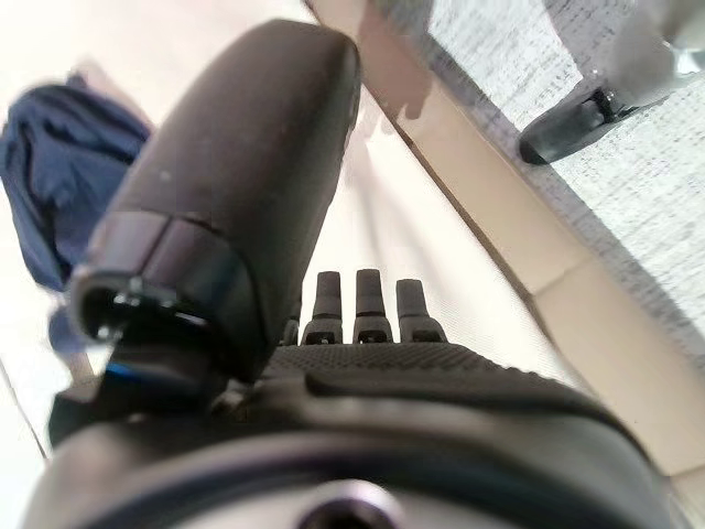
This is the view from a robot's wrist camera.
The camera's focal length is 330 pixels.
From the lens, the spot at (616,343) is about 39.5 centimeters away.
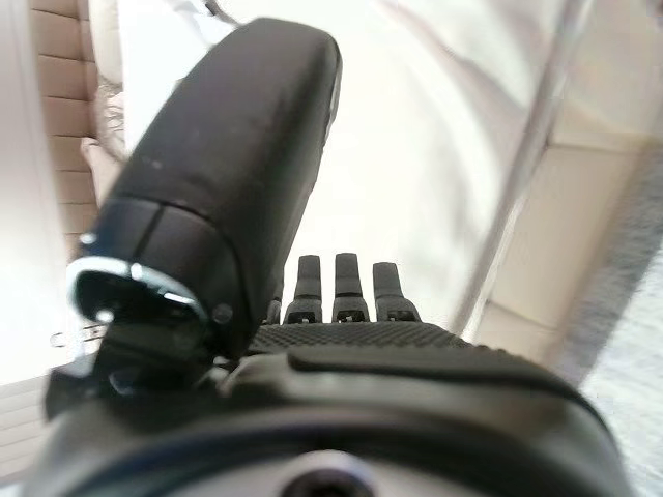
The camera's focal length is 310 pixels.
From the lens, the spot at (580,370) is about 66.2 centimeters away.
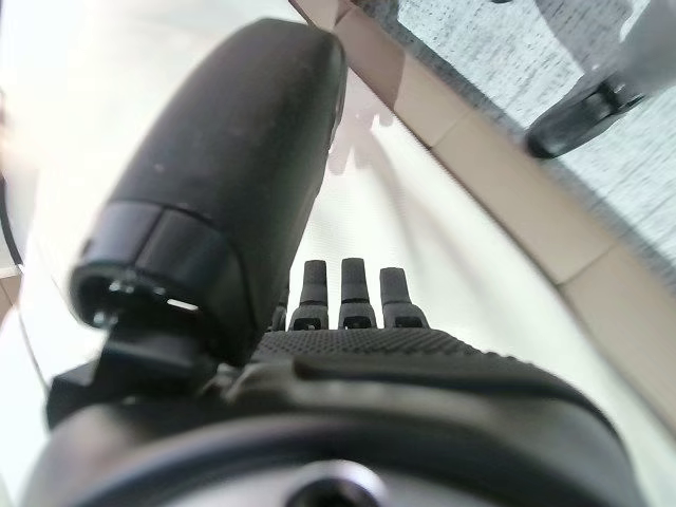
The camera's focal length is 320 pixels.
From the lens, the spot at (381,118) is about 38.8 centimeters away.
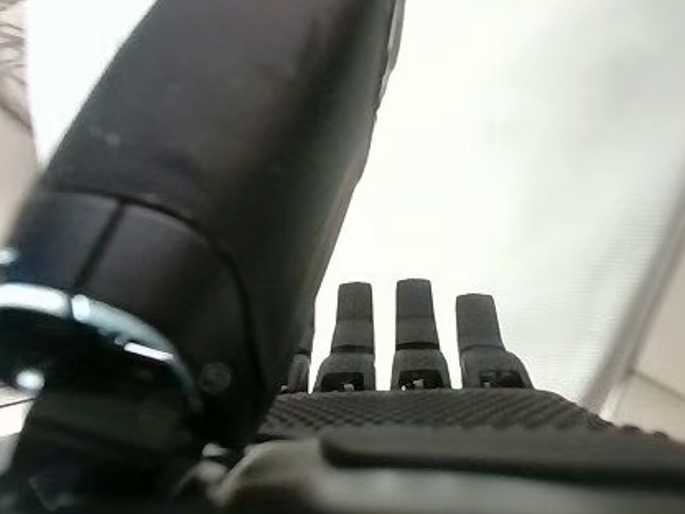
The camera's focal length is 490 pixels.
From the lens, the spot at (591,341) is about 41.1 centimeters away.
